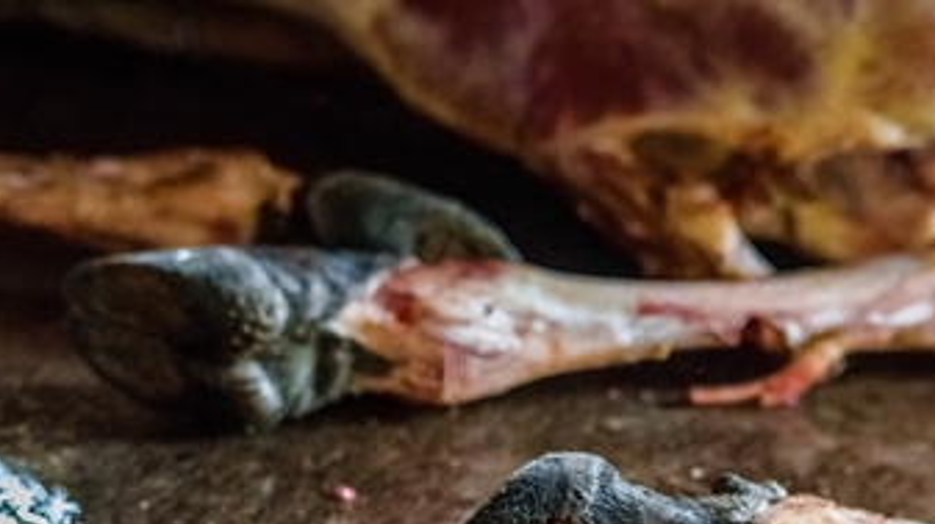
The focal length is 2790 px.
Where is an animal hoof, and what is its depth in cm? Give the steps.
Position in the image: (220, 328)
Opposite edges: (70, 322), (353, 347)
Size in pixels = sqrt((353 - 70)^2 + (347 - 322)^2) = 284 px
Real size ≈ 11.4 cm
Distance = focal length * real size / size in pixels = 2790 * 11.4 / 284 = 112.0 cm
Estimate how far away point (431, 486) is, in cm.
112.6
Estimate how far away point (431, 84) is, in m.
1.298
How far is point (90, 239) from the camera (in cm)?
128.0
